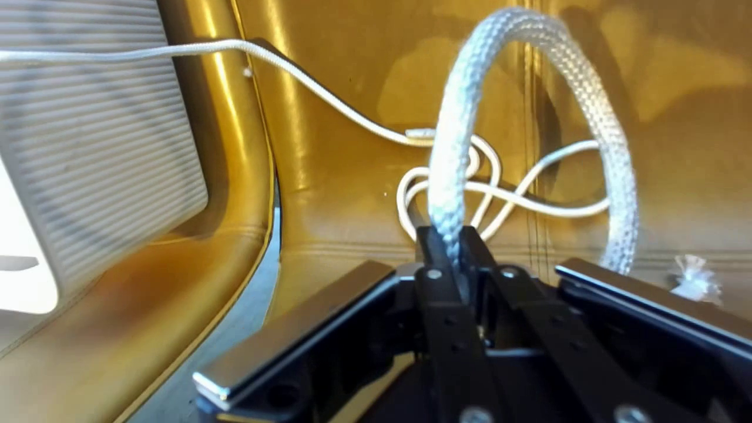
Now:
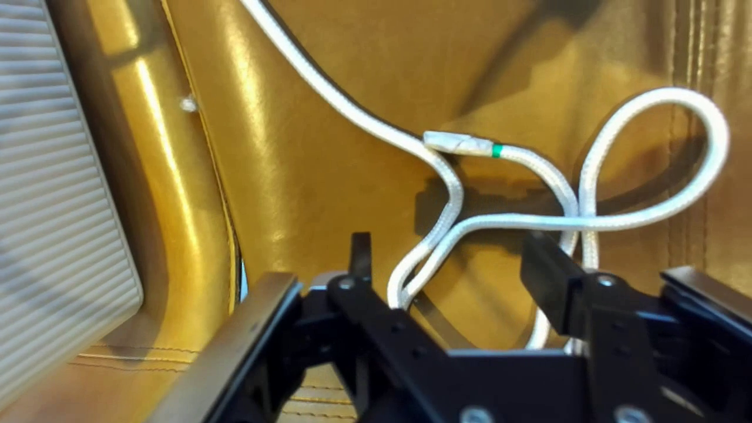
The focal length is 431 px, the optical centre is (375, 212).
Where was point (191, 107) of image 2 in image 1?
[249, 74]
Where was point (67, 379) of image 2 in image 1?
[154, 254]
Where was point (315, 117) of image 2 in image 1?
[327, 81]
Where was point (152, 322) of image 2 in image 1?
[216, 212]
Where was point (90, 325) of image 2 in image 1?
[181, 210]
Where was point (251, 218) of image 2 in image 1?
[284, 144]
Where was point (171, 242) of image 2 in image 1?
[230, 161]
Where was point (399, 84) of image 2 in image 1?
[376, 62]
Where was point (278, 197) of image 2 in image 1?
[302, 130]
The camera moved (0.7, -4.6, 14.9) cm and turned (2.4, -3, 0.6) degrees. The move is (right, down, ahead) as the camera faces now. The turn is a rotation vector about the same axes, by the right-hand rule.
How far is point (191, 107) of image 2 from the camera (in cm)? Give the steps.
Match in image 1: (249, 74)
Lens distortion: small
Corrected for the turn = (249, 74) rotated by (-2.4, 3, -0.6) degrees = (273, 97)
Parallax in x = 273 - 191 = 82 px
Pixels from centre = 273 - 375 = -102 px
Depth = (focal length * move right - pixels from centre * move ahead) / parallax = (431 * 0.7 - (-102) * 14.9) / 82 = (301.7 - (-1519.8)) / 82 = 1821.5 / 82 = 22.2 cm
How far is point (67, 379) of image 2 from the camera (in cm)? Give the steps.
Match in image 1: (154, 254)
Lens distortion: small
Corrected for the turn = (154, 254) rotated by (-2.4, 3, -0.6) degrees = (181, 273)
Parallax in x = 181 - 67 = 114 px
Pixels from centre = 181 - 375 = -194 px
Depth = (focal length * move right - pixels from centre * move ahead) / parallax = (431 * 0.7 - (-194) * 14.9) / 114 = (301.7 - (-2890.6)) / 114 = 3192.3 / 114 = 28.0 cm
